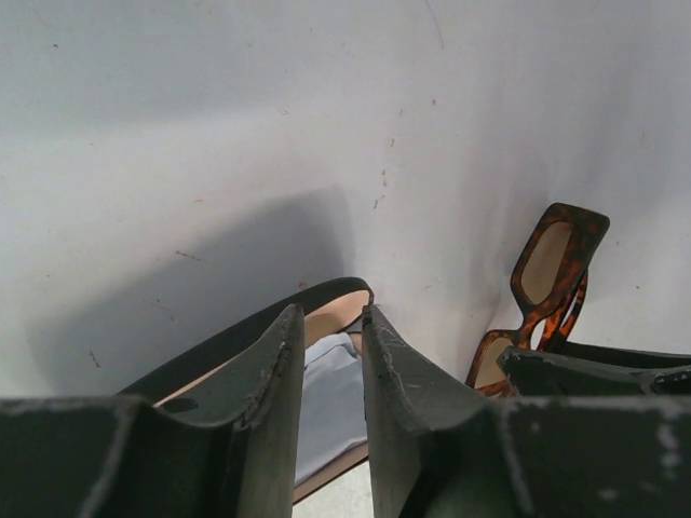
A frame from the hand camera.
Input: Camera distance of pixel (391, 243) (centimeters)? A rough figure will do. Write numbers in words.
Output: twenty-five centimetres
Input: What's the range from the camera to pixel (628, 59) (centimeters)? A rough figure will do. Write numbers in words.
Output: twenty-six centimetres
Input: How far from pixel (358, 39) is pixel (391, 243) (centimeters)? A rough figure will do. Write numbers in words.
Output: ten centimetres
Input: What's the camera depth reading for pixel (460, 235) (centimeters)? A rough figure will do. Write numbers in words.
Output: twenty-six centimetres
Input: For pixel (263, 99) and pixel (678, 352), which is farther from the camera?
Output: pixel (678, 352)
